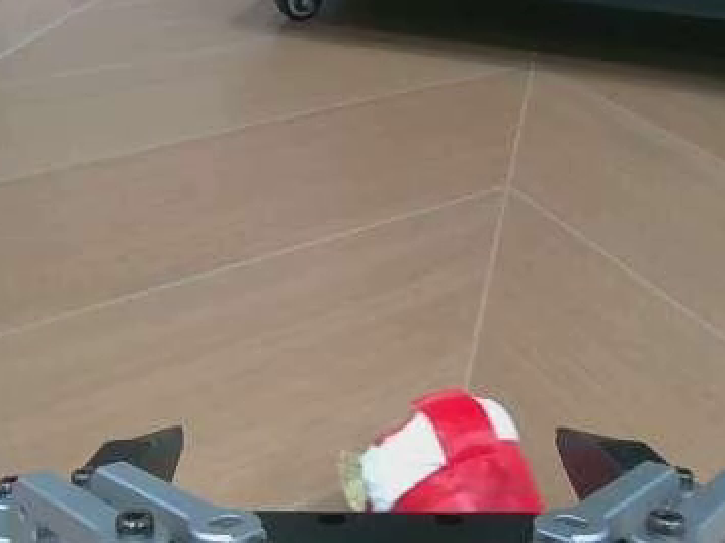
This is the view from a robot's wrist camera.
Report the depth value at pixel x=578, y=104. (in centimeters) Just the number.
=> 55.4
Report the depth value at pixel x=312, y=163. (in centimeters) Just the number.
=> 47.2
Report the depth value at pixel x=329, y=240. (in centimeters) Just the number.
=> 40.7
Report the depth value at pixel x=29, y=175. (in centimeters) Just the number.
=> 44.7
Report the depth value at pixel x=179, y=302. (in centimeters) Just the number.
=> 35.9
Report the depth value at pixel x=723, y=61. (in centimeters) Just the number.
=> 63.0
